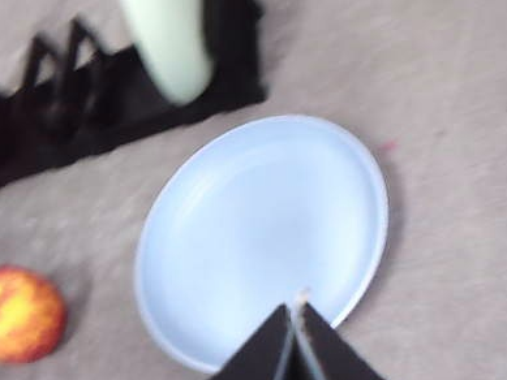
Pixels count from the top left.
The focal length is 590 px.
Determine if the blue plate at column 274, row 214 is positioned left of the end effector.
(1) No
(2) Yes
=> (2) Yes
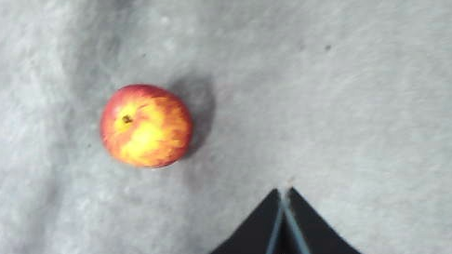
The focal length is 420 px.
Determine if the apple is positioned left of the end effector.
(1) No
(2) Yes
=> (2) Yes
